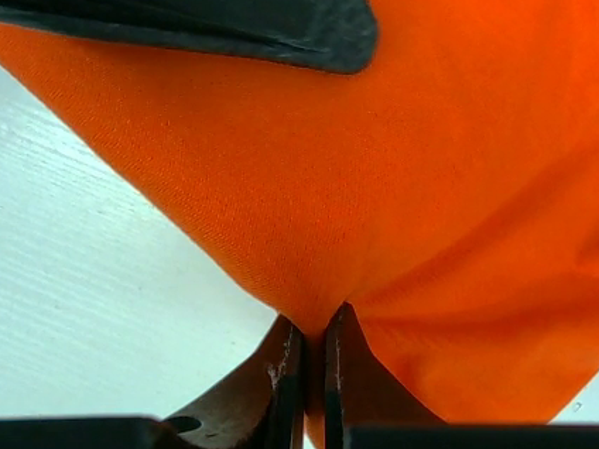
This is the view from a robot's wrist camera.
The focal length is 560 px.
Depth order question: does the spot at (143, 108) come after the spot at (516, 225) going away from the camera?
=> No.
What depth does the camera see the spot at (465, 396) at in cm?
=> 20.0 cm.
Looking at this photo, what's the depth of the spot at (115, 284) in cm?
=> 24.1 cm.
Which is farther from the spot the photo was taken from, the spot at (568, 117) or the spot at (295, 41)?
=> The spot at (568, 117).
